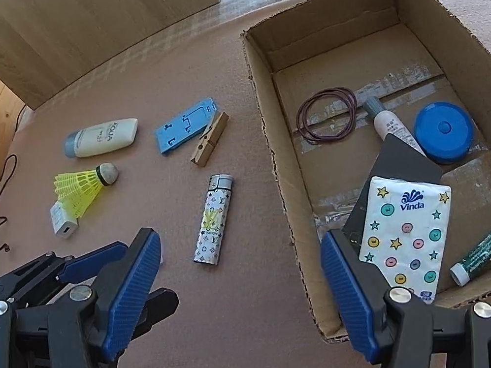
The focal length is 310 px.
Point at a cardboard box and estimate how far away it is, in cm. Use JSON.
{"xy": [378, 36], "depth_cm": 26.2}
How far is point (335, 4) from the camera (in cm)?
24.6
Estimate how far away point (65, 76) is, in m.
0.550
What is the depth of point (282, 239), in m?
0.230
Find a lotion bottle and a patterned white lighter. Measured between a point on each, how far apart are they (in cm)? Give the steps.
Lotion bottle: pixel (115, 134), depth ≈ 35.6 cm
Patterned white lighter: pixel (219, 187), depth ≈ 26.7 cm
Difference in the image plane ≈ 14.6 cm
Depth difference = 35.6 - 26.7 = 8.9 cm
Distance = sqrt(difference in the image plane^2 + depth difference^2) = sqrt(14.6^2 + 8.9^2) = 17.1 cm
